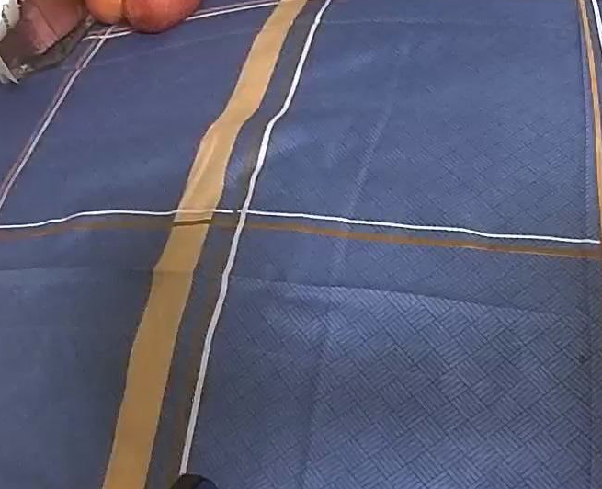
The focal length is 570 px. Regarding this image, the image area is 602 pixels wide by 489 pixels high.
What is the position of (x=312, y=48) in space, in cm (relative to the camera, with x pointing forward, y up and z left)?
(38.4, 13.8, -0.2)

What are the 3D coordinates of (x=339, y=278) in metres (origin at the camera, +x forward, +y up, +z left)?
(0.270, -0.016, -0.019)

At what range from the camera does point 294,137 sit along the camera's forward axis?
0.34m

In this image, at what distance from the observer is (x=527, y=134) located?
28.7 centimetres

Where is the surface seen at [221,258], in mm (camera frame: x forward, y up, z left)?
(299, -7, 42)

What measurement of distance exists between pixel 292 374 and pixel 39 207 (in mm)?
246

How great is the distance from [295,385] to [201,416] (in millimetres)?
48

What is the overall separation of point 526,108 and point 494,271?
0.11 m

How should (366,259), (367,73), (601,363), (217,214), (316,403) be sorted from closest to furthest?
(601,363), (316,403), (366,259), (217,214), (367,73)

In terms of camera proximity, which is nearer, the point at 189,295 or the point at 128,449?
the point at 128,449

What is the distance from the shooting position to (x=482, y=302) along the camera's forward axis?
24.0 cm

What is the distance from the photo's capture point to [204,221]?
31.8cm

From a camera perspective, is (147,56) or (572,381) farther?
(147,56)

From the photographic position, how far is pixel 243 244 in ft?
0.98

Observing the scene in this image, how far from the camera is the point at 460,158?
291 millimetres

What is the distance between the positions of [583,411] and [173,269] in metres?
0.22

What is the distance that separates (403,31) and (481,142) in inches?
4.82

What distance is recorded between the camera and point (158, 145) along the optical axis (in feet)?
1.22

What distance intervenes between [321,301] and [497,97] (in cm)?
15.9

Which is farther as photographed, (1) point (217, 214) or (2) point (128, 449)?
(1) point (217, 214)

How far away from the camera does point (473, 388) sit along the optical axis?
8.66 inches

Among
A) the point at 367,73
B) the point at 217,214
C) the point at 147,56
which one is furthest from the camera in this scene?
the point at 147,56

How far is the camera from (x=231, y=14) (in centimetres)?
45.1
